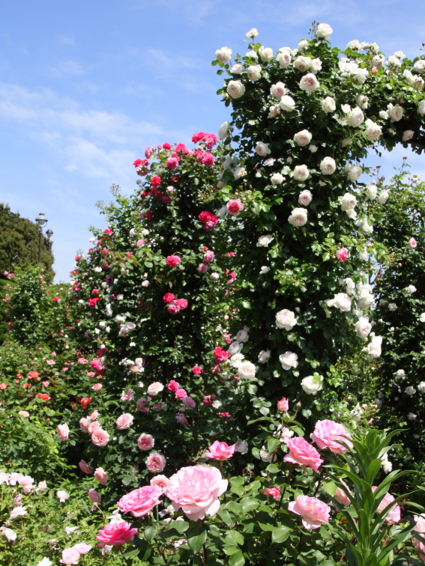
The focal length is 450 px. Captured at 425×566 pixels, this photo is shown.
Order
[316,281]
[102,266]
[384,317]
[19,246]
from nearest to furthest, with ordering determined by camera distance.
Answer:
[316,281] < [384,317] < [102,266] < [19,246]

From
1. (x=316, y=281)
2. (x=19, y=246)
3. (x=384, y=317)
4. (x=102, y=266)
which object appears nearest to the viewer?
(x=316, y=281)

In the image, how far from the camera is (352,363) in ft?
8.79

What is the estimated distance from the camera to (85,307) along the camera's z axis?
717cm

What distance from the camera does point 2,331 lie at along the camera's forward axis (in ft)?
41.6

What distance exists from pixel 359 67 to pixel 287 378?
210 centimetres

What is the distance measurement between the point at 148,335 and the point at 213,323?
598mm

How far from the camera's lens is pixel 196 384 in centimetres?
385

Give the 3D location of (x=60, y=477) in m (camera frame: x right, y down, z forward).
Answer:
(-1.04, 1.33, 3.09)

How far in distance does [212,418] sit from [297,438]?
1.63 meters

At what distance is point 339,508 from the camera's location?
54.3 inches

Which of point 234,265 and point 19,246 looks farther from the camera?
point 19,246

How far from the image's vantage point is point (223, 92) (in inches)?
117

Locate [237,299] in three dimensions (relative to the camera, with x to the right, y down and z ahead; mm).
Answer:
(149, 101, 2723)

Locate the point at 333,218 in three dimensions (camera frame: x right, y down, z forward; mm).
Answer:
(735, -395, 2758)

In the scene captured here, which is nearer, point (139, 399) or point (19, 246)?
point (139, 399)

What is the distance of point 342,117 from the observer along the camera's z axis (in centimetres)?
277

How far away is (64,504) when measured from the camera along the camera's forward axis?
8.72ft

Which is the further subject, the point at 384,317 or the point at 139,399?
the point at 384,317

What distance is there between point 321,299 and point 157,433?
127cm

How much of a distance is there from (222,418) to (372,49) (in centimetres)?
272

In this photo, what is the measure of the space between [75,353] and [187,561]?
17.5ft

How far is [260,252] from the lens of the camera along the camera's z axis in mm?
2754
